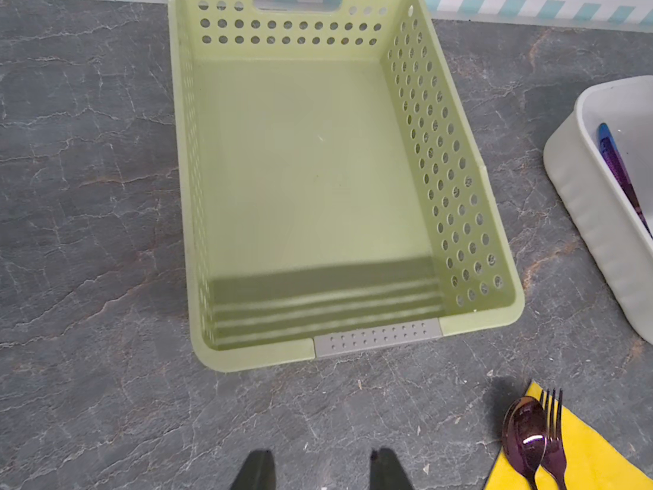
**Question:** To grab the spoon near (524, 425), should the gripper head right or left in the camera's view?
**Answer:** Right

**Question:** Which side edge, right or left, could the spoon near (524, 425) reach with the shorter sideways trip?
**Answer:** Right

